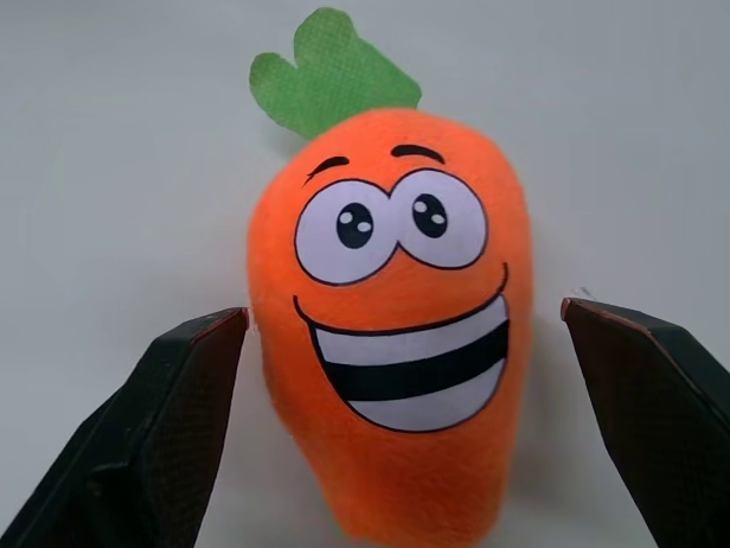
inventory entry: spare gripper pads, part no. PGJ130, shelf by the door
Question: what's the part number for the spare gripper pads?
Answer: the part number is PGJ130.

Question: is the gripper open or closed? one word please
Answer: open

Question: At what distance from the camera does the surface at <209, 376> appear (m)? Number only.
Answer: 0.077

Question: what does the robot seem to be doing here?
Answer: it seems to be lining up its gripper to pick up a soft toy.

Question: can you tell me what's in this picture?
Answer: a smiling orange carrot plush with a green leafy top lies on a pale surface between two dark gripper fingers.

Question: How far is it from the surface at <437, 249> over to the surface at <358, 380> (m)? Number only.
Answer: 0.029

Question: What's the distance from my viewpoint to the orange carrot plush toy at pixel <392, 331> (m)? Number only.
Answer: 0.089

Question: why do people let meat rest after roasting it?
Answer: resting helps the meat hold on to its juices when it's cut.

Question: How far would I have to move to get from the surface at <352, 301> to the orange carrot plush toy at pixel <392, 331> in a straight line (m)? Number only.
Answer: 0.010

